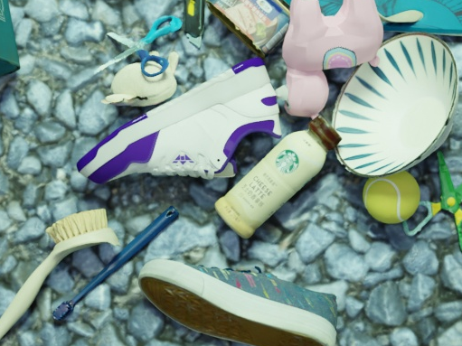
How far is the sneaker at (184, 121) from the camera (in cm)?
95.6
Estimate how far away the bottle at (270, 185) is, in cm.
95.2
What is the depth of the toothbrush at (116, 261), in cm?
97.2
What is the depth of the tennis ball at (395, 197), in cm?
95.3
